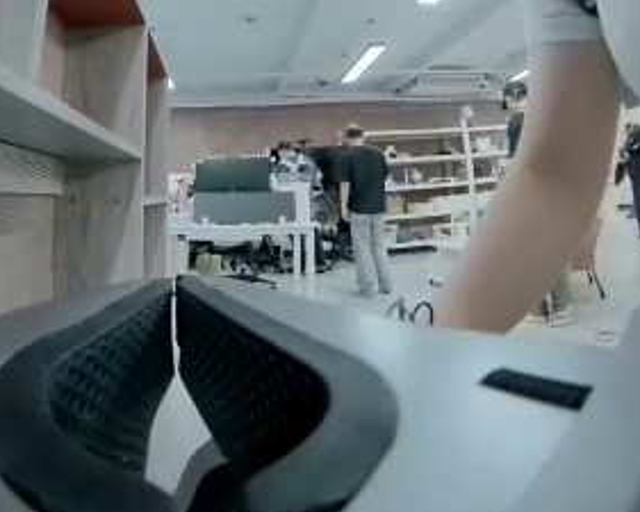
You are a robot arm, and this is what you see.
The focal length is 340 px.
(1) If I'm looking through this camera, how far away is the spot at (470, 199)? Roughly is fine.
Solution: 18 ft
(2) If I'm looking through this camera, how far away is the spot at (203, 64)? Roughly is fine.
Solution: 13 ft
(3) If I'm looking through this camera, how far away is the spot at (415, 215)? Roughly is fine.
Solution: 18 ft
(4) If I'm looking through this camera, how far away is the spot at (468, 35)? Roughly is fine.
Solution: 13 ft
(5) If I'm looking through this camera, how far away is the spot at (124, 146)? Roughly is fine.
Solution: 1 ft
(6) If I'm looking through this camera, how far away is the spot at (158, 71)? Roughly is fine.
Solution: 2 ft
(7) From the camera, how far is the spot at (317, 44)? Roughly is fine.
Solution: 13 ft
